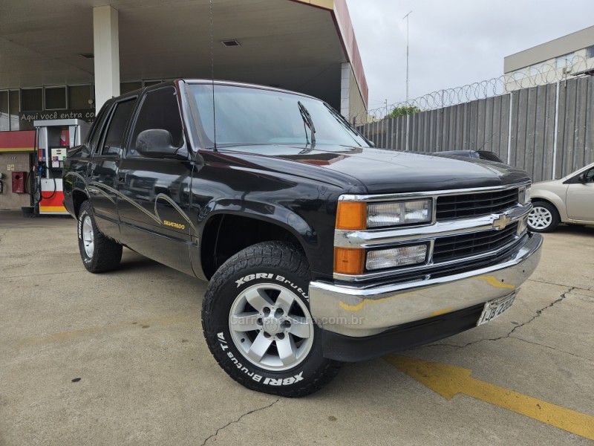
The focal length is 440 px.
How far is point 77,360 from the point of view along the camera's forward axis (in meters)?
2.81

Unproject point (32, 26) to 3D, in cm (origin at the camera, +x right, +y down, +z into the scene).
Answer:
(-645, -479, 1073)

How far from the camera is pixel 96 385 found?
2.51 metres

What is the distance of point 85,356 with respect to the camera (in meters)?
2.88

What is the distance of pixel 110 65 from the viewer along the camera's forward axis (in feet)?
32.4

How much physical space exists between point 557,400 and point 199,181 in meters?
2.41

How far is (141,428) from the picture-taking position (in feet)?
6.96

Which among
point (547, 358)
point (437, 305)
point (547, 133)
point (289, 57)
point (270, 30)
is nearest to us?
point (437, 305)

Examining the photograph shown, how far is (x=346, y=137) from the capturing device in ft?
11.8

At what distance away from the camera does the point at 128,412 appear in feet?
7.38

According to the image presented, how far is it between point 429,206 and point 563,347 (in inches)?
73.9

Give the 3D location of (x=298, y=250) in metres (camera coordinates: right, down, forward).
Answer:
(0.01, 0.15, 2.29)

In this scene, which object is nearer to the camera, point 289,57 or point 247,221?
point 247,221

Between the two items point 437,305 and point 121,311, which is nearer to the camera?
point 437,305

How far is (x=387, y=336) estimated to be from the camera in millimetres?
2045

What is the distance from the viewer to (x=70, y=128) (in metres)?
10.5

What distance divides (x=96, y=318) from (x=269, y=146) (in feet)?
6.69

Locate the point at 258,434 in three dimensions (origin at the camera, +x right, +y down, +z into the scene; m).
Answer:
(-0.18, 1.00, 2.08)

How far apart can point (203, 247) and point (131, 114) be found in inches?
72.3

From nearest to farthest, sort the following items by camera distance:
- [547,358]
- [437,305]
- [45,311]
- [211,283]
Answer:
[437,305], [211,283], [547,358], [45,311]

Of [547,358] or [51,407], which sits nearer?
[51,407]

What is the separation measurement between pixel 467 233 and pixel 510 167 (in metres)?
1.14

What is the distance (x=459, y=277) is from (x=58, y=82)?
759 inches
